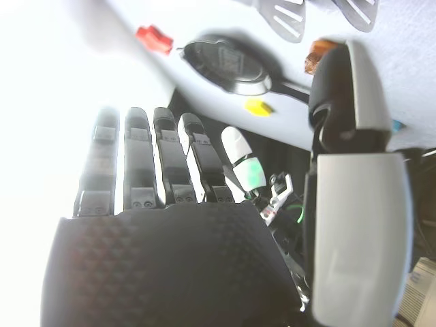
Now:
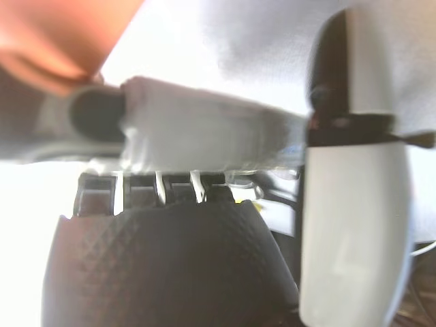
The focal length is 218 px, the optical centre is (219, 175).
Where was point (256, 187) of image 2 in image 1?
[266, 79]
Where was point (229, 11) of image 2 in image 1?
out of view
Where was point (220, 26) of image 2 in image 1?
out of view
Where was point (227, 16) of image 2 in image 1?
out of view
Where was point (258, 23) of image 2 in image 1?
out of view
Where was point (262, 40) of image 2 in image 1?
out of view
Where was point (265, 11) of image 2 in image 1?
out of view
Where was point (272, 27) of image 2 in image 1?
out of view
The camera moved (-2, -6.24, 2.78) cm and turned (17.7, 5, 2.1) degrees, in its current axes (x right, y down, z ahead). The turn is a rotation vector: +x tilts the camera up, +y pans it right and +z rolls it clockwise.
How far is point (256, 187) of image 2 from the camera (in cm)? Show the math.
Same point in image 1: (266, 79)
Lens distortion: small
With the camera's turn undone = (266, 79) rotated by (-17.7, -5, -2.1) degrees = (241, 151)
Parallax in y = 151 - 187 = -36 px
Pixels from centre = 151 - 175 = -24 px
Depth = (focal length * move down - pixels from centre * move ahead) / parallax = (218 * (-6.24) - (-24) * 2.78) / (-36) = (-1360.32 - (-66.72)) / (-36) = -1293.6 / (-36) = 35.9 cm
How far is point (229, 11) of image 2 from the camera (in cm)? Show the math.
Same point in image 1: out of view, so can't triangulate
Depth by eye ≈ 12.6 cm
